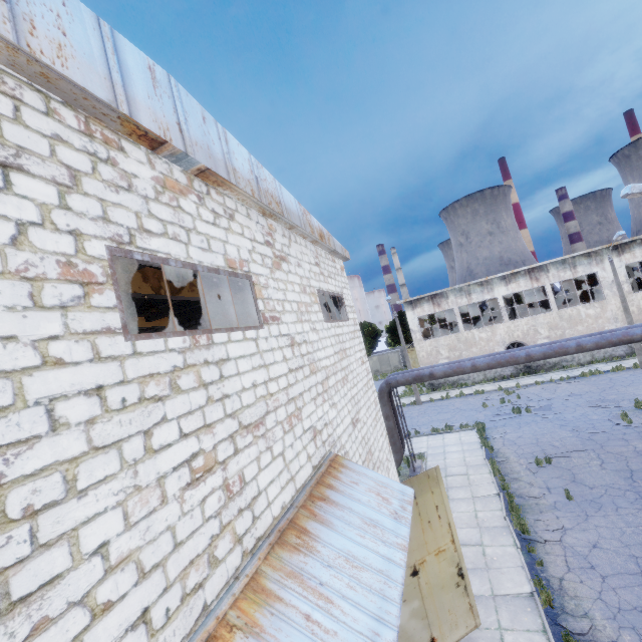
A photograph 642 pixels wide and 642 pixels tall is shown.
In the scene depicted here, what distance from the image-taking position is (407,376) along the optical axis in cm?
1559

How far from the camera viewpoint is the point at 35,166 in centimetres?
292

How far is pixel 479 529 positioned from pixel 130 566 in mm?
12645

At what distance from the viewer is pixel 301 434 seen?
6301mm

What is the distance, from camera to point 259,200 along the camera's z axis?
6543 millimetres

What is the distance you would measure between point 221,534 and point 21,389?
2.69 meters

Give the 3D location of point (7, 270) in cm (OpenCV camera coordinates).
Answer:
(-246, -40, 252)

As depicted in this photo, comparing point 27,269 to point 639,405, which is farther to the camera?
point 639,405

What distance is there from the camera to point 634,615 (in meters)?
7.46

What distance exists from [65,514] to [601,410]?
2496 cm

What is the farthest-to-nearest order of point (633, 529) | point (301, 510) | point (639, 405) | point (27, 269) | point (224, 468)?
point (639, 405)
point (633, 529)
point (301, 510)
point (224, 468)
point (27, 269)

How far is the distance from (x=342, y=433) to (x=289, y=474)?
308cm

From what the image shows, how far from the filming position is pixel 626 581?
8305 mm

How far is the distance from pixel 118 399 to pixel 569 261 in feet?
120

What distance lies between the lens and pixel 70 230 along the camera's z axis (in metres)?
3.07

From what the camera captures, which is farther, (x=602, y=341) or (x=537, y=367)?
(x=537, y=367)

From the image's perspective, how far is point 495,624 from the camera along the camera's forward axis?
805 cm

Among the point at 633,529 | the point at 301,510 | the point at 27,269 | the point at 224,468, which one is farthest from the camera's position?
the point at 633,529

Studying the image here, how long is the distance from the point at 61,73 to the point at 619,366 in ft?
114

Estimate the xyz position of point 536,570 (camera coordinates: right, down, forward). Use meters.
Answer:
(6.24, 7.23, 9.30)

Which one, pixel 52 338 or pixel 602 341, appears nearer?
pixel 52 338

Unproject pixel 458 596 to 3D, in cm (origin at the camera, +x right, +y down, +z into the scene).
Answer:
(327, 652, 761)

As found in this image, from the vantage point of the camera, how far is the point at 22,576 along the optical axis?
2.16 metres
